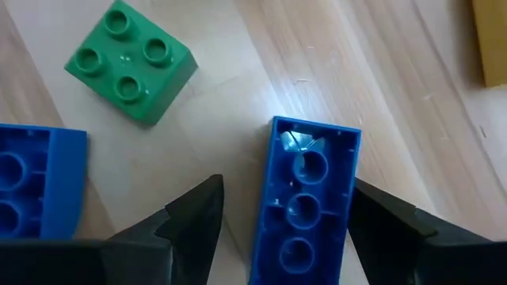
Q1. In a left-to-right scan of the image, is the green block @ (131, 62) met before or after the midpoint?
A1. before

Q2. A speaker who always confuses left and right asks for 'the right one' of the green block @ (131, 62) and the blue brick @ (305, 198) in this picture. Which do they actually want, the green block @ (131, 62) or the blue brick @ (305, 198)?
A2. the green block

